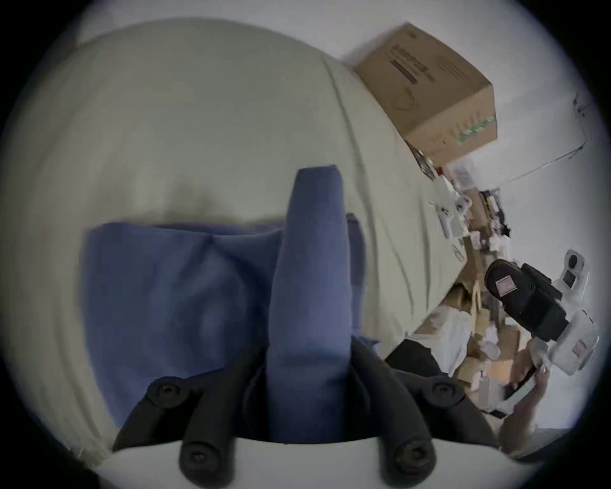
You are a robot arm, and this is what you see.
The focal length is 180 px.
1. What's the depth to the point at (177, 198)? Use m. Answer in JSON.
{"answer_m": 0.122}
2. Give the 3D distance separating the point at (431, 291) and the point at (256, 195). Use m. Answer in JSON.
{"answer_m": 0.395}
3. From the camera, how far is the point at (225, 168)? Use m. Answer in JSON.
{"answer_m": 0.152}
